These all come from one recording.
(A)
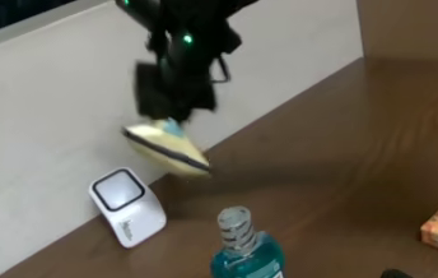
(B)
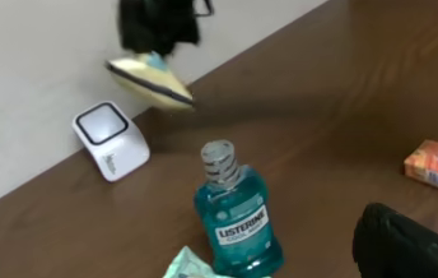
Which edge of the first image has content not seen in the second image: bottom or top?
Top

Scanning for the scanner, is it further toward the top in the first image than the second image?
No

